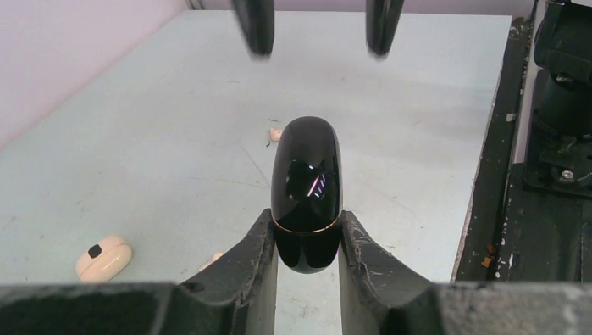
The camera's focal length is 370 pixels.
the spot at pixel column 270, row 291 further from lens than the spot at pixel column 287, row 28
A. No
B. Yes
Answer: A.
The spot at pixel column 106, row 245: more than 50 cm from the lens or not?
A. No
B. Yes
Answer: A.
What's the range from the camera to the spot at pixel column 185, row 96?
A. 111.2 cm
B. 204.1 cm
C. 60.6 cm
Answer: C.
